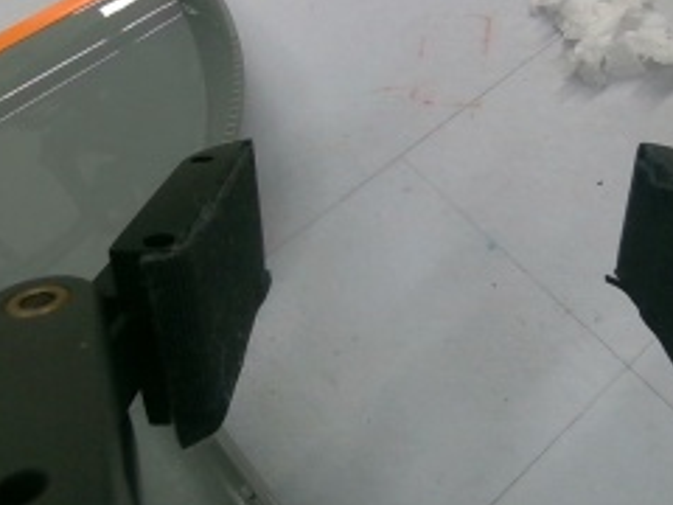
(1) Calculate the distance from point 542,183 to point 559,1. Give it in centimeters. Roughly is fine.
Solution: Roughly 8 cm in a straight line.
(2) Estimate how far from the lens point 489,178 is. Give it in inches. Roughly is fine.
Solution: That's 7 in.
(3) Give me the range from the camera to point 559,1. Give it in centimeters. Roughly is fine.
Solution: 21 cm from the camera.
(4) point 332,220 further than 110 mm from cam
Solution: yes
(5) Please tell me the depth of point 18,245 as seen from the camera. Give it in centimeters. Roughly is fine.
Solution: Roughly 20 cm.
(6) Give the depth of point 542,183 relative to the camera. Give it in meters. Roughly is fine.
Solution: Depth: 0.18 m.
